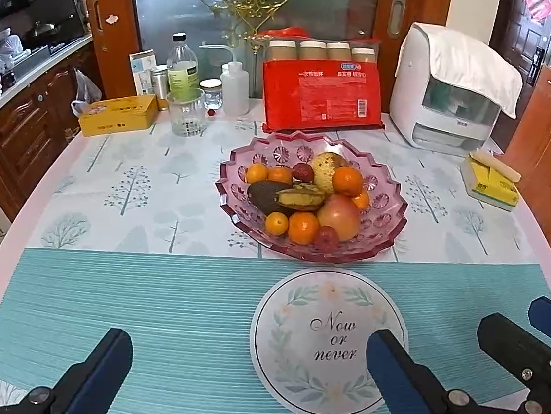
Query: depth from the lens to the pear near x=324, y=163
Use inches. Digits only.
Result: 17.5
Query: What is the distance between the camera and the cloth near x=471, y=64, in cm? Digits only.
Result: 41.2
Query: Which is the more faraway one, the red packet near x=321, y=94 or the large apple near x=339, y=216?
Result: red packet
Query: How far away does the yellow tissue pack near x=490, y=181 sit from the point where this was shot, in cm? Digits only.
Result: 47.9
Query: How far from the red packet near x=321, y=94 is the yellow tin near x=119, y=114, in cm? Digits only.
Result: 45.3
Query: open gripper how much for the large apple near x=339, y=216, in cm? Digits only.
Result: 6.0
